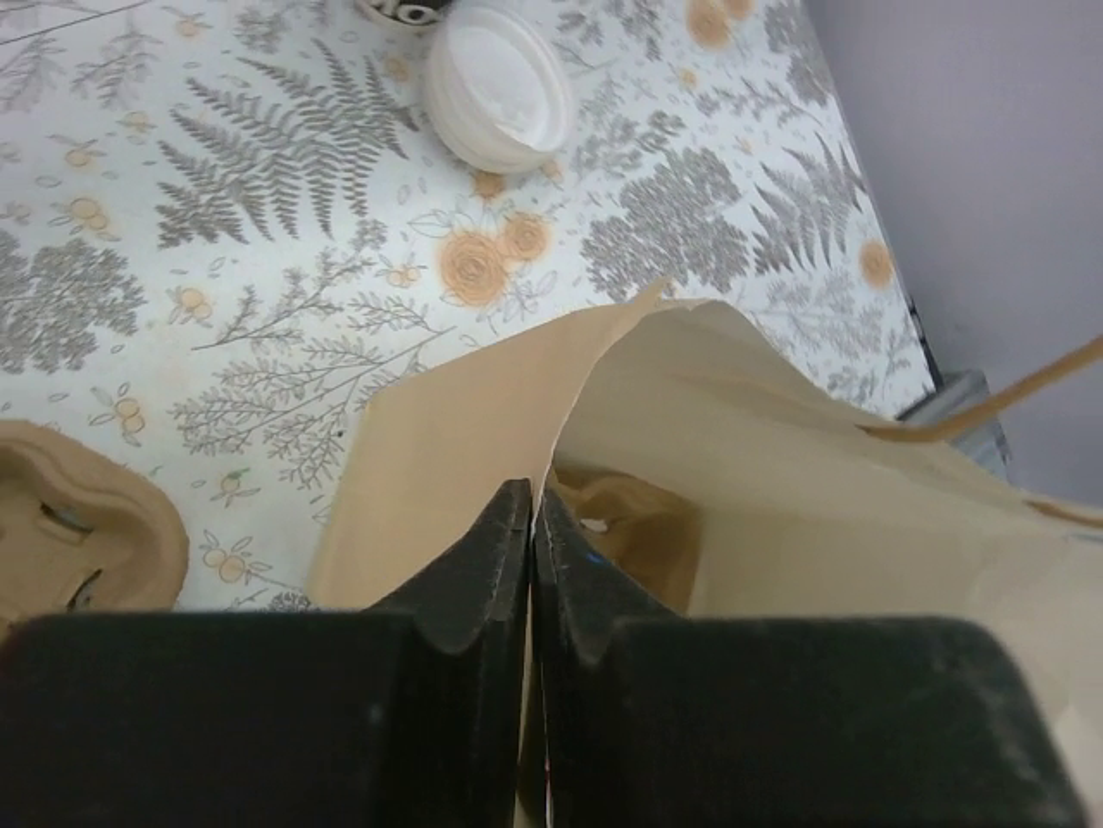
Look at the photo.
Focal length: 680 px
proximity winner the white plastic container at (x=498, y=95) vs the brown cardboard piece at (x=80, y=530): brown cardboard piece
